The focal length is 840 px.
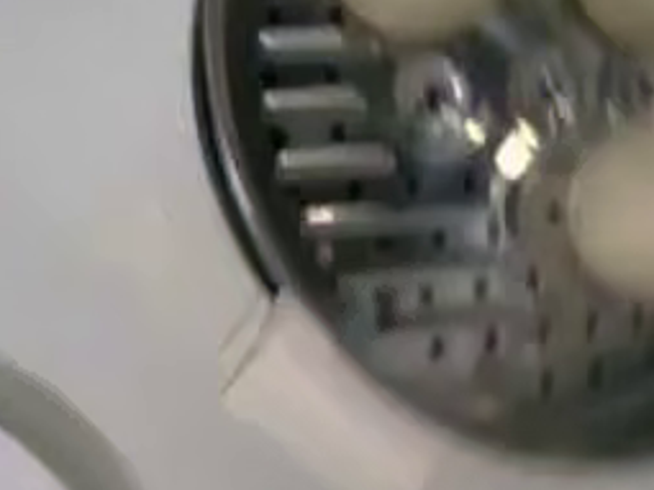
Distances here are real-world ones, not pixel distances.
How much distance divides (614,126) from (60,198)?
0.287 m

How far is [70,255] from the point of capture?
46.8 cm

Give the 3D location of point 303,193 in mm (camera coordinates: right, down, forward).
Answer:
(-8, -20, 347)

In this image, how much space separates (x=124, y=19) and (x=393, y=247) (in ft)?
0.713

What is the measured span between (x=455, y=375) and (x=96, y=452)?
0.222 metres

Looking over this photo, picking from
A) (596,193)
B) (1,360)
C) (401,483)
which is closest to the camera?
(401,483)

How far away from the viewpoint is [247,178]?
0.278 metres

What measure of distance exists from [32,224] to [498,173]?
0.251m

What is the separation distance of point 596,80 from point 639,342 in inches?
4.61

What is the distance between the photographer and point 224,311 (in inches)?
18.99

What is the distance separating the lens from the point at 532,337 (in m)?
0.360

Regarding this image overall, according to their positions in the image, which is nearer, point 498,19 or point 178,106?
point 498,19

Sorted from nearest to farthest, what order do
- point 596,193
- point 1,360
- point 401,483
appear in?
point 401,483, point 596,193, point 1,360

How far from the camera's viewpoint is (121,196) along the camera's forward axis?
474 millimetres

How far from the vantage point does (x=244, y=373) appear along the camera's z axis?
290mm

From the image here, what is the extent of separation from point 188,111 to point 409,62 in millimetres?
169

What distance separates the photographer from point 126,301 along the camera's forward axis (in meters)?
0.473

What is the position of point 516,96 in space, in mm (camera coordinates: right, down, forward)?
(82, -63, 358)

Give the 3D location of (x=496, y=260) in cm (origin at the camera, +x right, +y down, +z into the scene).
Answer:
(7.4, 0.7, 36.0)

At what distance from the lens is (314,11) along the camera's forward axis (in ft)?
1.131

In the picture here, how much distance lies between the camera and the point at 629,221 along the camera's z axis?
1.102 ft

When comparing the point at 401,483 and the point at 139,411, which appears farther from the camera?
the point at 139,411
